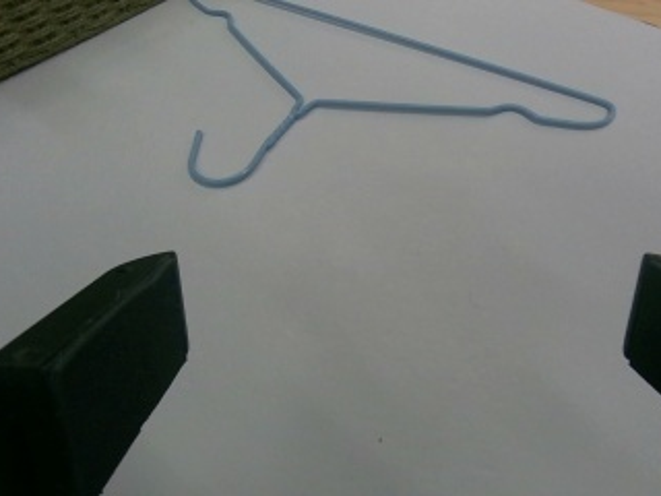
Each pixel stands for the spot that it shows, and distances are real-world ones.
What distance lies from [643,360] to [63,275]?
11.55 inches

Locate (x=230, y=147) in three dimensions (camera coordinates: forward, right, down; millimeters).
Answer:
(323, -70, -71)

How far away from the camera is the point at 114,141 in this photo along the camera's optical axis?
0.337 metres

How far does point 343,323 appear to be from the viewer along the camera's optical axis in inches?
9.52

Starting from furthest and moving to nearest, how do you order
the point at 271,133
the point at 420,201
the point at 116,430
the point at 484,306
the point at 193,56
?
the point at 193,56
the point at 271,133
the point at 420,201
the point at 484,306
the point at 116,430

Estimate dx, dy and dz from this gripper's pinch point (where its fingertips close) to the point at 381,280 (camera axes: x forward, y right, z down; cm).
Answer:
(14.2, 1.3, 1.2)

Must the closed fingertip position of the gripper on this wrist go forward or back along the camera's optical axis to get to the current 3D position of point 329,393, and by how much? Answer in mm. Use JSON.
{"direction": "forward", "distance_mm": 111}

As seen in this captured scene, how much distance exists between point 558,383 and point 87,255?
277mm

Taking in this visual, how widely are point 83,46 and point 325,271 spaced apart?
1.046 ft

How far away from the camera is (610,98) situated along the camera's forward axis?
312mm

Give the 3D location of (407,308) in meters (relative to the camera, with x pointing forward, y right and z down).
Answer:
(0.242, 0.042, 0.033)

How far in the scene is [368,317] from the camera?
0.242 m

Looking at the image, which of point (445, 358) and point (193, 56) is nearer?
point (445, 358)

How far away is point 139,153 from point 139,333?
0.283 meters

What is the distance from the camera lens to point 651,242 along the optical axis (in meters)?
0.247

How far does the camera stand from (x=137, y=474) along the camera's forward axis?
0.213 metres

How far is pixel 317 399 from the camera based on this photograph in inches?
8.72

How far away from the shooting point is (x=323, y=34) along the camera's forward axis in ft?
1.272

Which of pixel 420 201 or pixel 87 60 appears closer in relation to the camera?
pixel 420 201

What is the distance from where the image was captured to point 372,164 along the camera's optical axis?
301 millimetres

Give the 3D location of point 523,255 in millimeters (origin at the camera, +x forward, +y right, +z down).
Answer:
(252, 112, 4)

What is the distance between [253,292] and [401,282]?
84 mm

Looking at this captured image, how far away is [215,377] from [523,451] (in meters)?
0.153

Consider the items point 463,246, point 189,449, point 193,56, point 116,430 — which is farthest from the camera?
point 193,56

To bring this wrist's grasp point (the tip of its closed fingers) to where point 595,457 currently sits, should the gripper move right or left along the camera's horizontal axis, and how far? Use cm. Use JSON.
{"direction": "right", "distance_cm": 10.3}

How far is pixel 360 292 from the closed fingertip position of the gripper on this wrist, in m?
0.140

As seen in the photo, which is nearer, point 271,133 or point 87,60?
point 271,133
